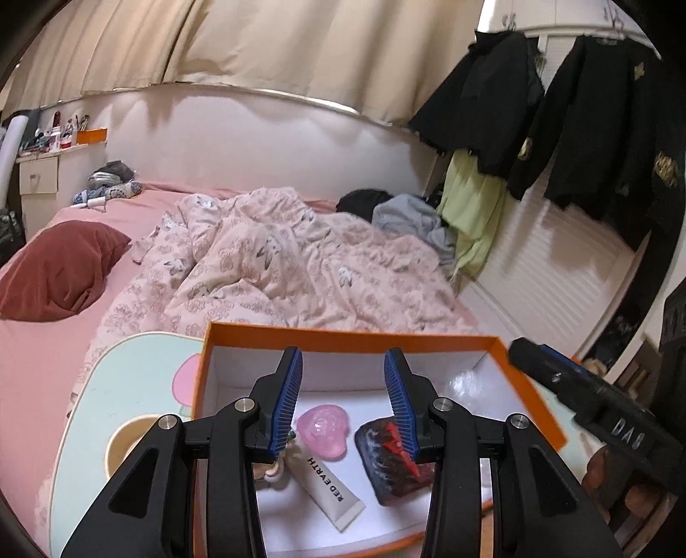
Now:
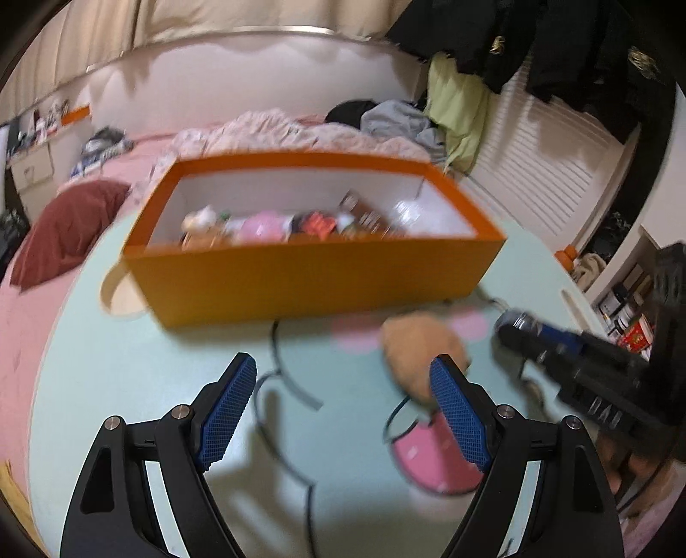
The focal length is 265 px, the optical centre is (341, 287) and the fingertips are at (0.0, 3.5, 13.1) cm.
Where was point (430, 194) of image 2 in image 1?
[491, 370]
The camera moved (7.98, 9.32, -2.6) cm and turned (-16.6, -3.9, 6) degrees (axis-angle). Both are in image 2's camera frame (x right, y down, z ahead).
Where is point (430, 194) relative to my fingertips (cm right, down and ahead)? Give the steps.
Same point in image 1: (491, 370)
Lens distortion: too large to triangulate
Depth by eye ≈ 23.4 cm
Right of the camera ≈ 8.6 cm
Down from the camera ≈ -9.0 cm
Offset = (right, down, depth) − fingertips = (8.6, -9.0, 23.4) − (0.0, 3.5, 13.1) = (8.6, -12.5, 10.3) cm
Between the fingers? no
